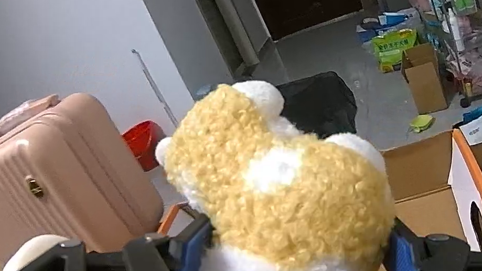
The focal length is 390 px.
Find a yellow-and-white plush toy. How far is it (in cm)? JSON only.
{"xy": [300, 211], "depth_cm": 10.8}
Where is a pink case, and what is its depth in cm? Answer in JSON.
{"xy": [64, 173], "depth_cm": 38.5}
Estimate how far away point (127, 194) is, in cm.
47.2
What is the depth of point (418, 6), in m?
2.398
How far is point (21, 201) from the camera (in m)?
0.391
